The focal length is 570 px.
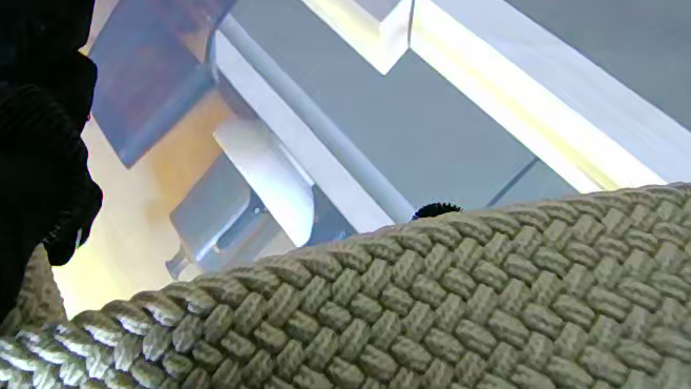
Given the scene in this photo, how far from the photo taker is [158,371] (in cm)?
7.4

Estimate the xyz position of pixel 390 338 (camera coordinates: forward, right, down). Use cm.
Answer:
(7.3, 0.5, 1.8)

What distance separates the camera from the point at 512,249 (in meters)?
0.08

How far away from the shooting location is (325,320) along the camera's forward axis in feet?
0.24

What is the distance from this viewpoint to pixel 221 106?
536 millimetres

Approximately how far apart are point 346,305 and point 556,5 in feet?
1.31

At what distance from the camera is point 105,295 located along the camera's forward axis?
0.57m

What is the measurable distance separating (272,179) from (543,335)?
0.43 metres

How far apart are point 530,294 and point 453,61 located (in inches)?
15.13

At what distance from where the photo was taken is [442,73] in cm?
44.1

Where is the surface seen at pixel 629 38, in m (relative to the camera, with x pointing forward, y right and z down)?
(0.389, 0.188, -0.104)

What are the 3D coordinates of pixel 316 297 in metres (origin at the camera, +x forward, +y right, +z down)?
(0.075, -0.004, 0.013)

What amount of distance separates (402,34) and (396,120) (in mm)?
72

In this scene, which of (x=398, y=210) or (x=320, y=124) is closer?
(x=398, y=210)

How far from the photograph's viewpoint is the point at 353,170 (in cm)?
46.2

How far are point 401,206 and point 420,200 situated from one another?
16 mm

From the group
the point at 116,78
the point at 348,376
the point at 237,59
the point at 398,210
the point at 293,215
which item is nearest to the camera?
the point at 348,376

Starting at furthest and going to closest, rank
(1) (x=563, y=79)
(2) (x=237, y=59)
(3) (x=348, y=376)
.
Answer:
1. (2) (x=237, y=59)
2. (1) (x=563, y=79)
3. (3) (x=348, y=376)

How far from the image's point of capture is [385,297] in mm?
75

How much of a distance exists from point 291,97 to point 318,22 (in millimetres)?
70

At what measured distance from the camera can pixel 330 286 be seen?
2.98 inches

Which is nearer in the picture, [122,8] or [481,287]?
[481,287]

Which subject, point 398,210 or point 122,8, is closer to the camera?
point 398,210
